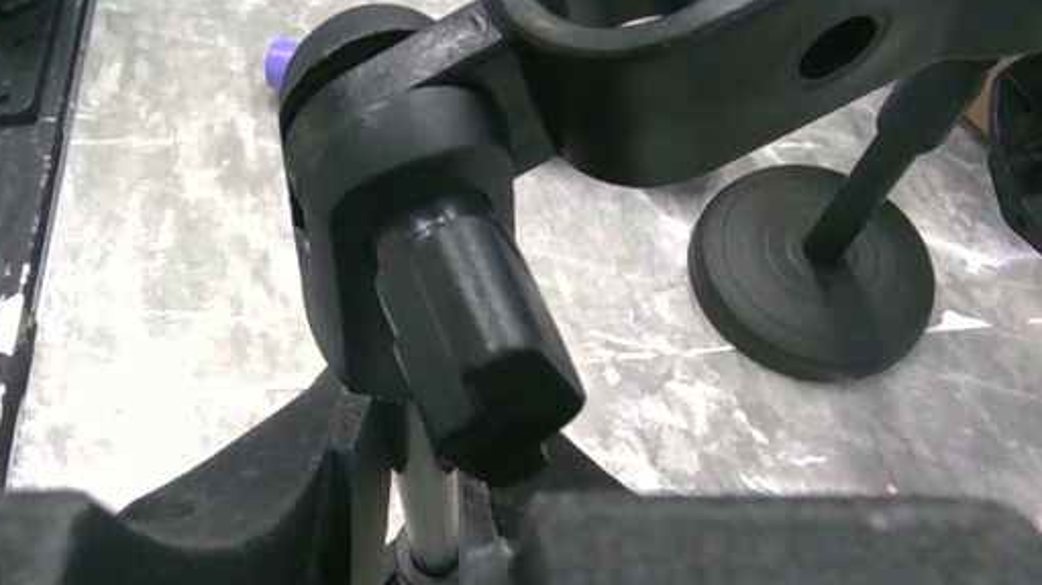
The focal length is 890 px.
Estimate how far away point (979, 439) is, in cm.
37.3
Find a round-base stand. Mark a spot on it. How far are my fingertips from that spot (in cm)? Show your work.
Where the fingertips would meet: at (424, 349), depth ≈ 14.9 cm
Round-base stand: at (822, 318), depth ≈ 38.6 cm
Ahead = object depth - fingertip depth = 38.6 - 14.9 = 23.7 cm
Right of the fingertips ≈ 16.5 cm
Down from the fingertips ≈ 1.7 cm
Distance = √(ahead² + right² + down²) = √(23.7² + 16.5² + 1.7²) = 28.9 cm
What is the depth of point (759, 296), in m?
0.392
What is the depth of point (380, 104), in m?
0.068
